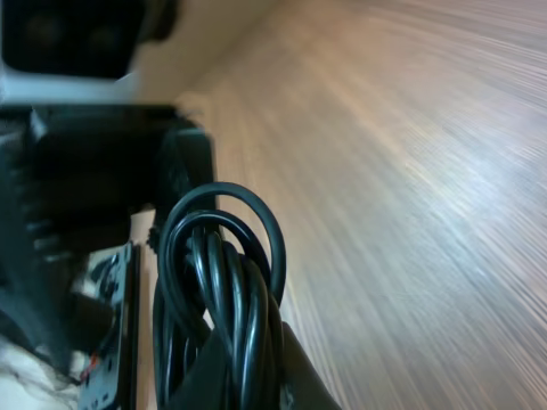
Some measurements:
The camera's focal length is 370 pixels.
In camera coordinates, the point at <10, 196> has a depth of 11.2 centimeters.
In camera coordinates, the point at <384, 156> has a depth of 35.1 centimeters.
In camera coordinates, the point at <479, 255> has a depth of 25.4 centimeters.
